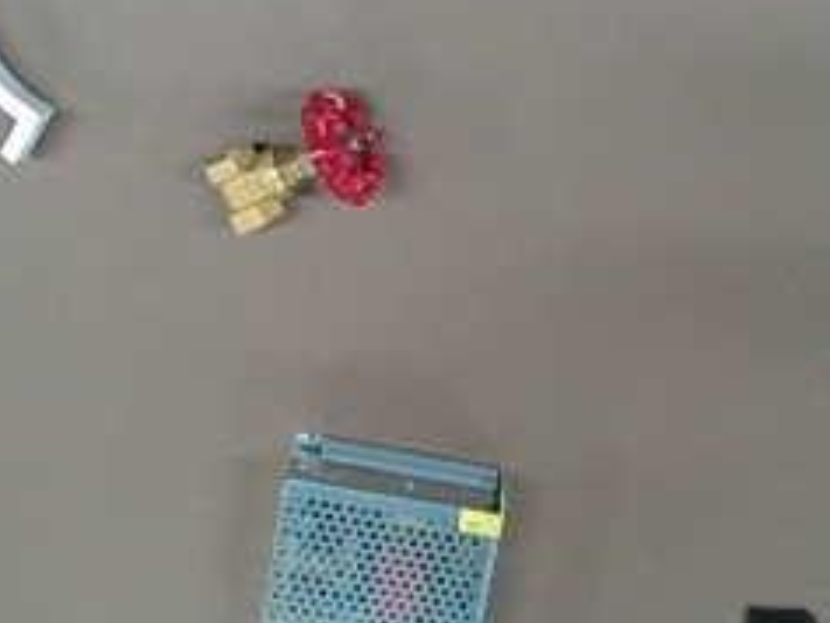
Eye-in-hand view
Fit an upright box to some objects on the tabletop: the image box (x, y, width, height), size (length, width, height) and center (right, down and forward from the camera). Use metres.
1. brass valve: [207, 88, 182, 146], [0.074, 0.048, 0.044], [-0.052, -0.063, 0.585] m

